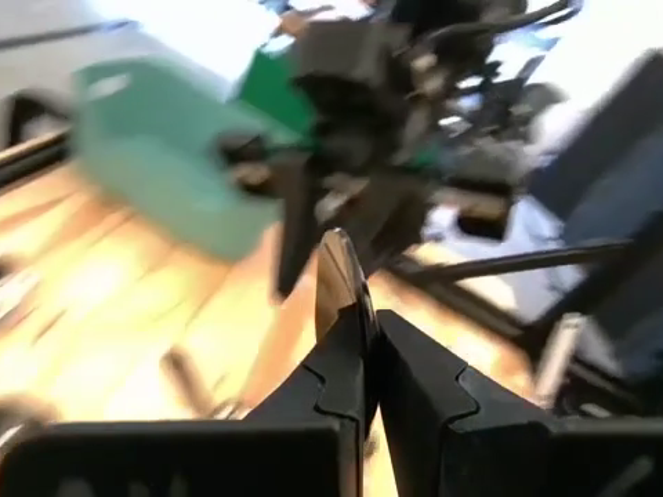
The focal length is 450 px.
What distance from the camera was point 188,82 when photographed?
1.986 ft

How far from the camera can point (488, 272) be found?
2.226ft

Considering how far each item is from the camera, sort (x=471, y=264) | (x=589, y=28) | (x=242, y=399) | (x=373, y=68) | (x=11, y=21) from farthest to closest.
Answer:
(x=589, y=28), (x=11, y=21), (x=471, y=264), (x=242, y=399), (x=373, y=68)

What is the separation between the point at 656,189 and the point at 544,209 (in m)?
0.852

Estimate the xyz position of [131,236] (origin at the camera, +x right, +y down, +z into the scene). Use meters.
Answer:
(-0.228, -0.013, 0.507)

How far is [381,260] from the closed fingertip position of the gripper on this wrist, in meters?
0.143

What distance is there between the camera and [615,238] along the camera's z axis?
2.067 ft

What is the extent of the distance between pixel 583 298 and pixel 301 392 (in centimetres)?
71.4

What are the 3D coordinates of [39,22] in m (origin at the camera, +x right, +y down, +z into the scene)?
(-1.676, -1.295, 2.542)

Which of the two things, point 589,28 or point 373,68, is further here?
point 589,28

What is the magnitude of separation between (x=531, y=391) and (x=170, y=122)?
66.2cm

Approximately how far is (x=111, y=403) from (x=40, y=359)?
67mm

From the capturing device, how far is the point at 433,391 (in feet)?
0.216

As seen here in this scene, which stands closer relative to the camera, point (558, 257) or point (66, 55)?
point (558, 257)

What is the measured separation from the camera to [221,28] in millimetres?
3591

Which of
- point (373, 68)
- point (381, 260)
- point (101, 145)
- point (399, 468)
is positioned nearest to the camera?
point (399, 468)

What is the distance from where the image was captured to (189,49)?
132.31 inches

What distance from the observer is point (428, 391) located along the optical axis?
6.6 centimetres

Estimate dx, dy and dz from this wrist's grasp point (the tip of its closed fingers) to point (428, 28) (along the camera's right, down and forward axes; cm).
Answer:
(4.5, -14.4, 14.2)

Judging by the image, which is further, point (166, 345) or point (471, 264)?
point (471, 264)

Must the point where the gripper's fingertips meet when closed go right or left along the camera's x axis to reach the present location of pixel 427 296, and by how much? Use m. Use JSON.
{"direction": "right", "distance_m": 0.146}

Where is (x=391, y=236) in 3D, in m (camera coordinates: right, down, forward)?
(0.034, -0.007, 0.252)

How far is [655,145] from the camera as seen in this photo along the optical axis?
3.287 m

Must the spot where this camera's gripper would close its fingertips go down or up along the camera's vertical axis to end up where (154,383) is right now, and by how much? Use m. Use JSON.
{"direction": "down", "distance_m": 0.098}

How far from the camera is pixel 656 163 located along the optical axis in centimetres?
322.9

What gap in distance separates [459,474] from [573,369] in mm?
811

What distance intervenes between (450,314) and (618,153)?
3.575m
